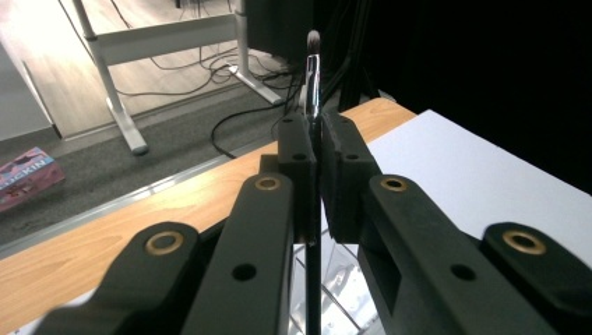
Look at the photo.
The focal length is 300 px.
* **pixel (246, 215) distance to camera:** 0.07m
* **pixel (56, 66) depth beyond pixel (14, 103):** 0.65m
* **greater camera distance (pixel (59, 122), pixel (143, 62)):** pixel (143, 62)
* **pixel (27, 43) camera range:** 2.04m
